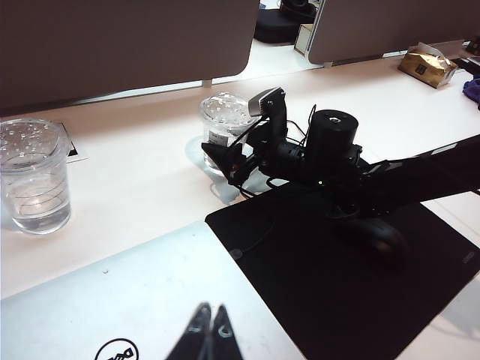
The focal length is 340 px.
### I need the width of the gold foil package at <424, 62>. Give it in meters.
about 0.148 m

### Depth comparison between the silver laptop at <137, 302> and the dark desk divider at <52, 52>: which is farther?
the dark desk divider

